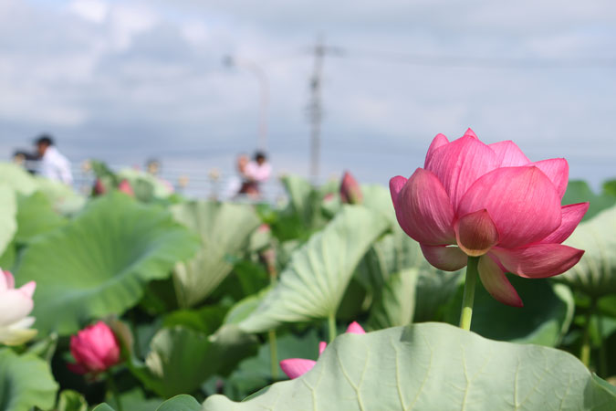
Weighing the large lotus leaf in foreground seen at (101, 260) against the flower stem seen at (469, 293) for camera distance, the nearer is the flower stem.
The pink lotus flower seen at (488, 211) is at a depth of 1.052 meters.
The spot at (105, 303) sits 1.985 meters from the camera.
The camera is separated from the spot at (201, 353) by 1.858 meters.
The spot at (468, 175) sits 1.064 meters from the camera.
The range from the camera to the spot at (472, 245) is 1.061 meters.
